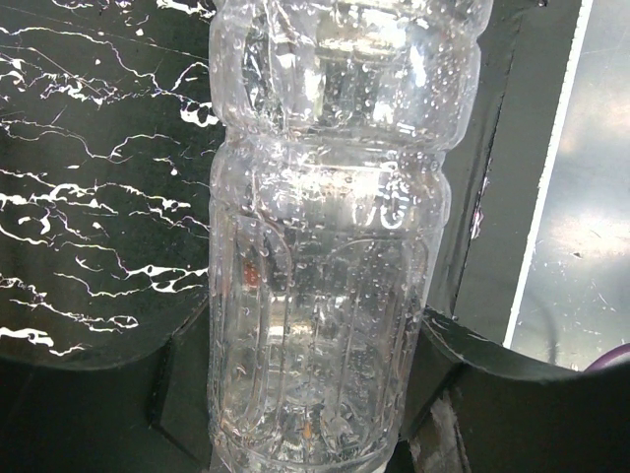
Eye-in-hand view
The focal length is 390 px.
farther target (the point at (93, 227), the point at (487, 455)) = point at (93, 227)
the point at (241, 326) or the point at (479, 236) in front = point at (241, 326)
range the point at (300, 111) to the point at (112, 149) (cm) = 35.2
